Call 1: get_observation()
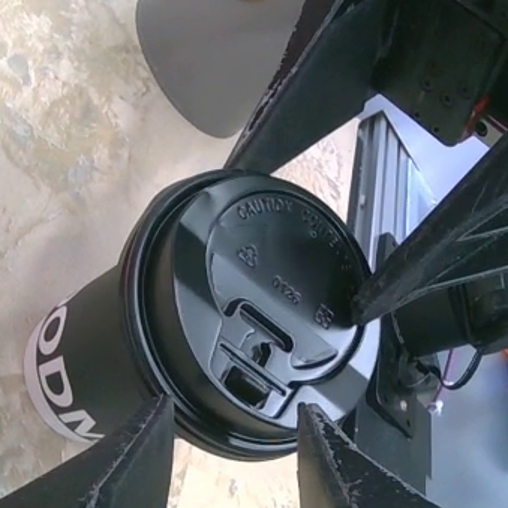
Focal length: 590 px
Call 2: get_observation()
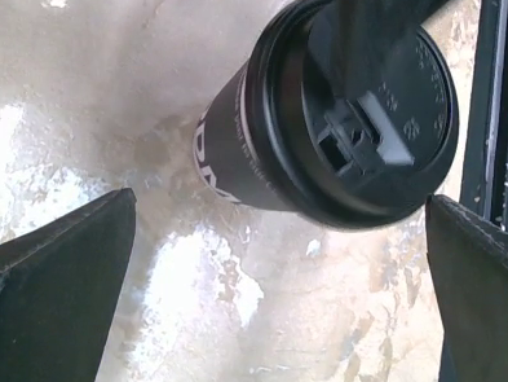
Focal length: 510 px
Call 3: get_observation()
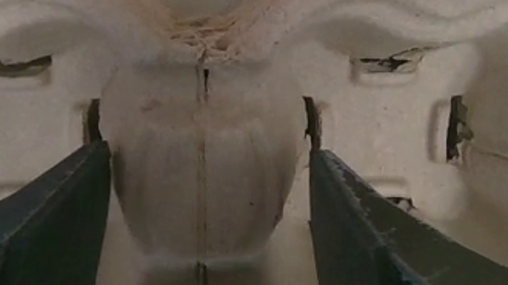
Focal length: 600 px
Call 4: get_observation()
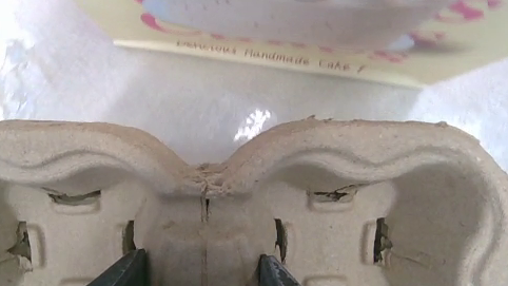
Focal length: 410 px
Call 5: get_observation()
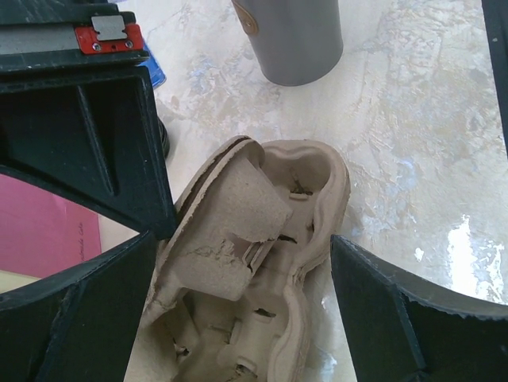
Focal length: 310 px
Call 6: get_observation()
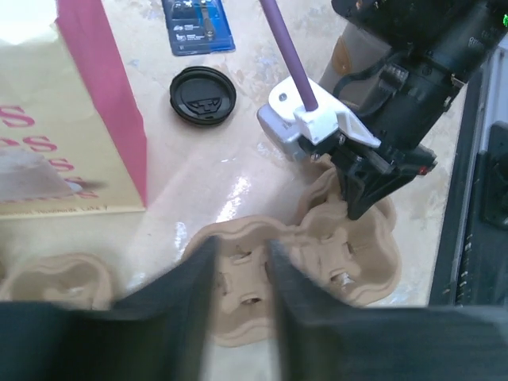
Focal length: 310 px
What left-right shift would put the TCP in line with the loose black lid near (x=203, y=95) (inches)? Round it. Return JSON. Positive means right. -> {"right_in": -3}
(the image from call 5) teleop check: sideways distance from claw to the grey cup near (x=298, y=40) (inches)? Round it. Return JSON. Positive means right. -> {"right_in": 2}
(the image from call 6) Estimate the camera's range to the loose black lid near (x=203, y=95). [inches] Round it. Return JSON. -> {"result_in": 18}
